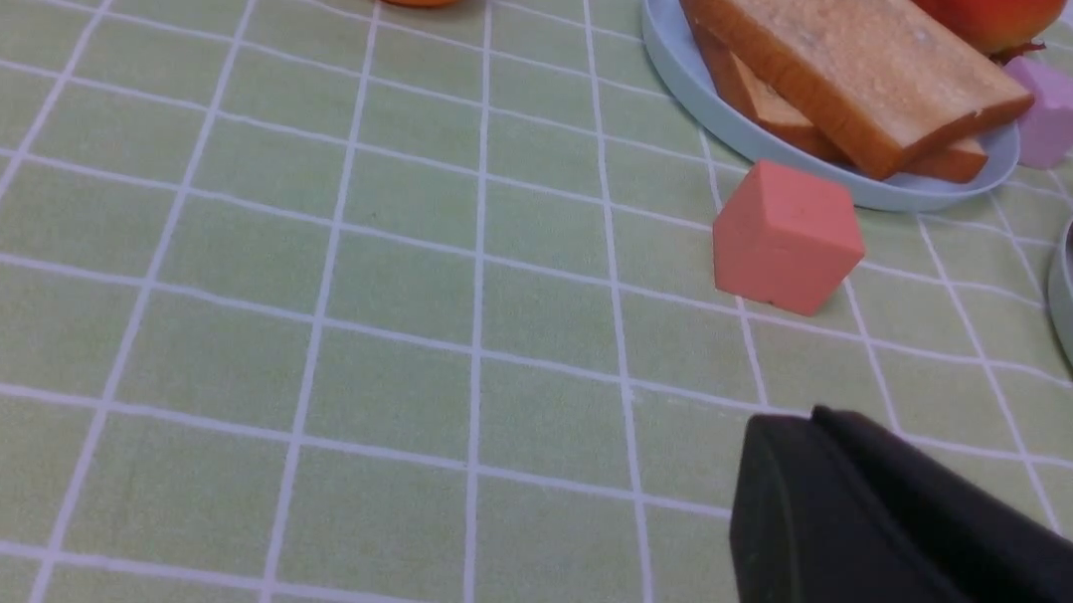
The breadth of the salmon cube at pixel column 786, row 234 is about 5.0 cm.
